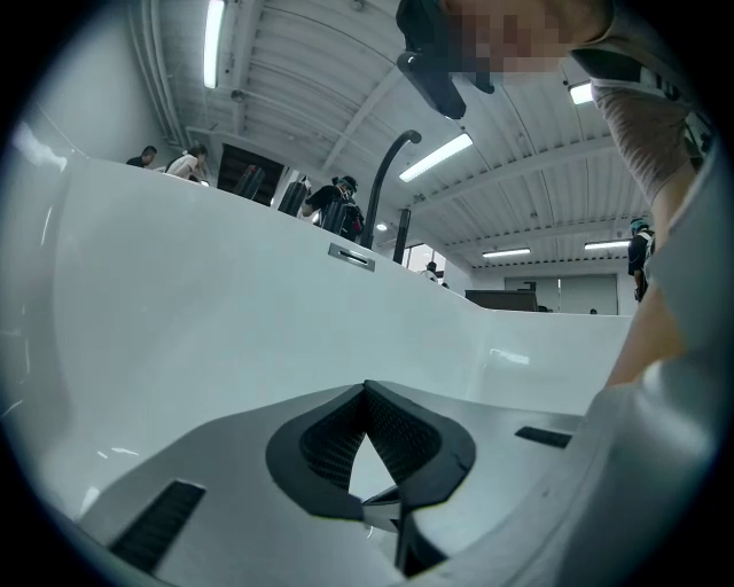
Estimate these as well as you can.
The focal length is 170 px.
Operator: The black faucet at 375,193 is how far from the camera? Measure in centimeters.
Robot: Roughly 42.6 centimeters.
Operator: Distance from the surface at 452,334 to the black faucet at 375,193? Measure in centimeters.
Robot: Roughly 50.2 centimeters.
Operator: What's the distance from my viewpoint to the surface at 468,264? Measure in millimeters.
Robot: Roughly 5346 millimeters.
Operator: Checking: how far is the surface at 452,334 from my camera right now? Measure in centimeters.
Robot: Roughly 54.5 centimeters.
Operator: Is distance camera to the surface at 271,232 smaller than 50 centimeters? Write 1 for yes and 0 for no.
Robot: 1
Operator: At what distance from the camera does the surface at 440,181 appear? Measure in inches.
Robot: Roughly 100.4 inches.
